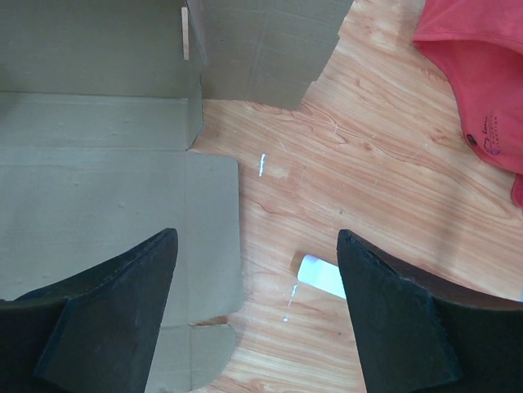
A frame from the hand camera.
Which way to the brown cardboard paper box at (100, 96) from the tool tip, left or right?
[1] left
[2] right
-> 1
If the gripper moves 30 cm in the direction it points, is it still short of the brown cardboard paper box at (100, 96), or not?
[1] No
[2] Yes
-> 1
